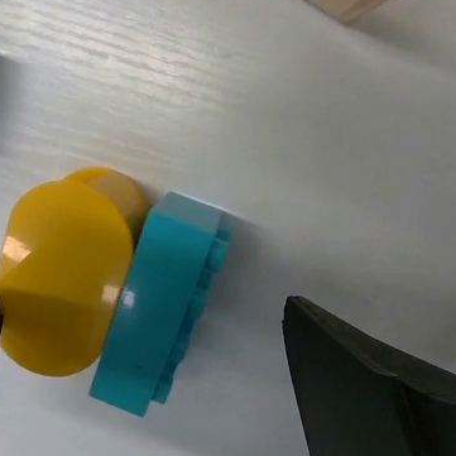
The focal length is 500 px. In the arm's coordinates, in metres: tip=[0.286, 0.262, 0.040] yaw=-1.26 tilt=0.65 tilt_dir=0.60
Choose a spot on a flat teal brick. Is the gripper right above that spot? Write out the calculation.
Flat teal brick: pixel (159, 303)
Where the gripper would land: (139, 306)
Gap right in the picture ≈ 0.008 m
Gap up in the picture ≈ 0.004 m
Picture right, in the arm's axes = (cos(yaw), sin(yaw)) = (cos(-1.26), sin(-1.26)) = (0.306, -0.952)
Picture up, in the arm's axes = (-sin(yaw), cos(yaw)) = (0.952, 0.306)
Move = gap right × picture right + gap up × picture up = 0.008 × (0.306, -0.952) + 0.004 × (0.952, 0.306) = (0.006, -0.006) m
Target = tip + move = (0.286, 0.262) + (0.006, -0.006) = (0.292, 0.256) m
Length of the move = √(0.006² + (-0.006)²) = 0.008 m
Lined up (within 0.02 m)? 0.008 < 0.02, so yes
